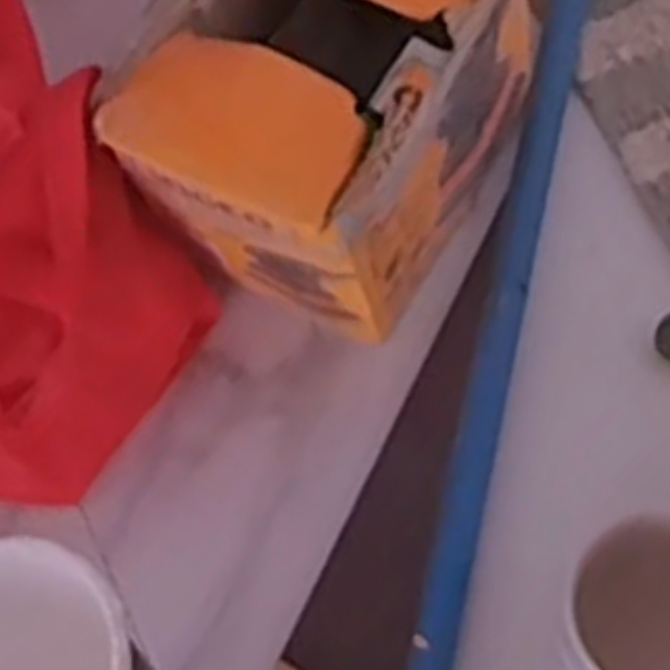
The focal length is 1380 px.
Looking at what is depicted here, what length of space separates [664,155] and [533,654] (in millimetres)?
267

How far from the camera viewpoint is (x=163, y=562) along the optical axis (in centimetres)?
66.9

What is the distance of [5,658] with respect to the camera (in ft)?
1.10

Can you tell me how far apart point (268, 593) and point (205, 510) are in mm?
56

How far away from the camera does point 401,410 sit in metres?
0.68

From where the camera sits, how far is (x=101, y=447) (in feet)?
2.21

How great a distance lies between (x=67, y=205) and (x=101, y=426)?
0.398 ft

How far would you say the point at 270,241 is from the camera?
1.973 ft

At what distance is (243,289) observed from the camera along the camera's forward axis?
2.330ft

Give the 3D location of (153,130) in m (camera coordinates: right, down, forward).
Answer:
(-0.075, -0.086, 0.592)

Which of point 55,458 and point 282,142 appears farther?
point 55,458

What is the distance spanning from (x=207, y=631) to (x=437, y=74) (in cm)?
27.4

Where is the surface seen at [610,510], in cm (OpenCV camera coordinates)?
(13.0, 8.3, 64.5)

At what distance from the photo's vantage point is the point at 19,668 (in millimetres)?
334

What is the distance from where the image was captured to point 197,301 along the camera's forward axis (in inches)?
27.04

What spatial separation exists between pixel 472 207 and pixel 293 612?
22.2 cm

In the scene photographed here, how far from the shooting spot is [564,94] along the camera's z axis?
728 millimetres

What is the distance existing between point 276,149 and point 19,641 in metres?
0.29

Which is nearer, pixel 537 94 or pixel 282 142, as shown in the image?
pixel 282 142

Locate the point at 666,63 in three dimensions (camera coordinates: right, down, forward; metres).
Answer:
(0.177, -0.146, 0.725)
